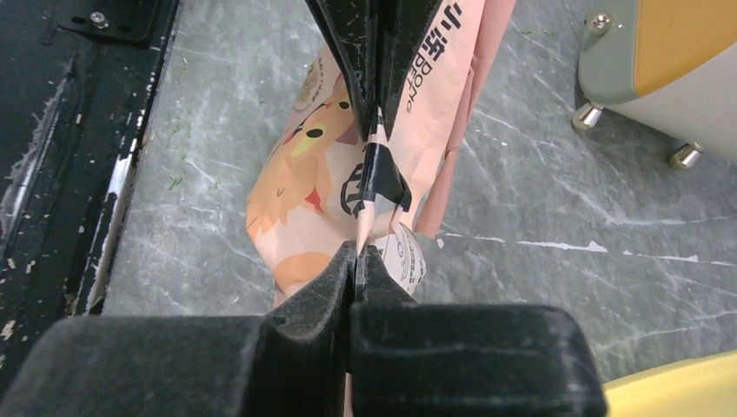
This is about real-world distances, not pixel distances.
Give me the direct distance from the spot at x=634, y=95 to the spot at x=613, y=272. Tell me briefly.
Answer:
16.7 centimetres
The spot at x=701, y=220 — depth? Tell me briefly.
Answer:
Around 41.1 centimetres.
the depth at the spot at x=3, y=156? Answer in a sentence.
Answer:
It's 27.5 centimetres away.
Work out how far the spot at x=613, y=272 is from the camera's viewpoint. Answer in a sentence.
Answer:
The spot at x=613, y=272 sits about 36.8 centimetres away.
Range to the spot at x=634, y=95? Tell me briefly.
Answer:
Maybe 31.3 centimetres.
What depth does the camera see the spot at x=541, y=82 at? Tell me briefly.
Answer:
Depth: 41.8 centimetres.
